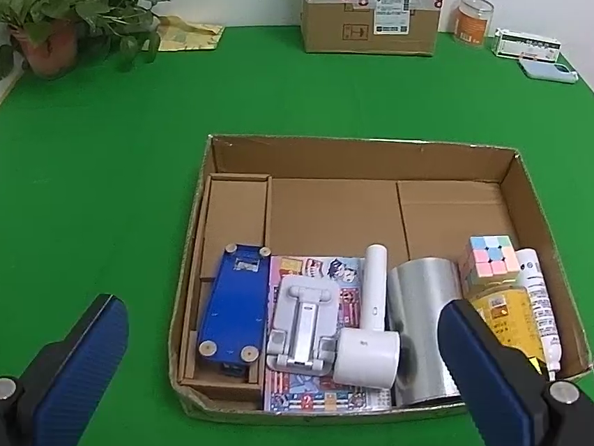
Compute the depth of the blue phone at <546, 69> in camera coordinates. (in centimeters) 83.7cm
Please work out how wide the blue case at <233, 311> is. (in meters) 0.067m
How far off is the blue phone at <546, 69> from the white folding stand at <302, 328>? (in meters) 0.837m
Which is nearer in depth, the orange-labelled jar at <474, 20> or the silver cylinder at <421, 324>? the silver cylinder
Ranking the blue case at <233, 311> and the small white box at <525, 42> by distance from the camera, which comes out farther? the small white box
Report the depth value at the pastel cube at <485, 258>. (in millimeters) 436mm
